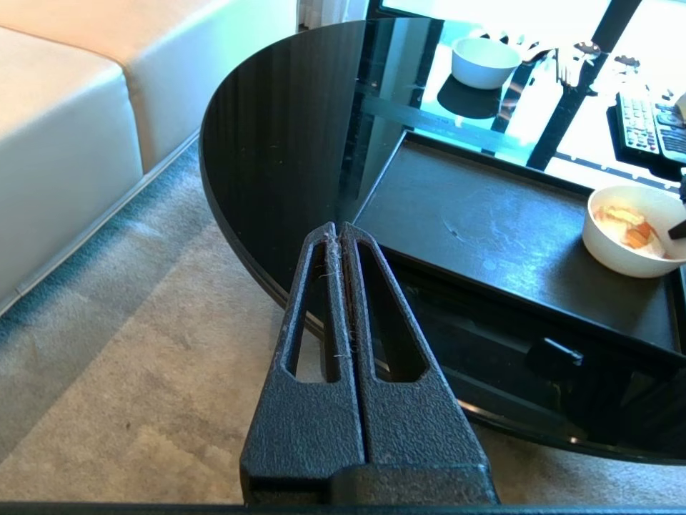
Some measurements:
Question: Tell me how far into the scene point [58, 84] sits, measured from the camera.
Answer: ~73.8 cm

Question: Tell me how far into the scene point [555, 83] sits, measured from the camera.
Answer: ~90.1 cm

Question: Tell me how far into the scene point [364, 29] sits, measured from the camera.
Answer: ~95.2 cm

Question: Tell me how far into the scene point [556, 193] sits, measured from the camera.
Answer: ~64.2 cm

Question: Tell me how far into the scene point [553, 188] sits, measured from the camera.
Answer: ~64.9 cm

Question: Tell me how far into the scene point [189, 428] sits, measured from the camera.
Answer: ~78.7 cm

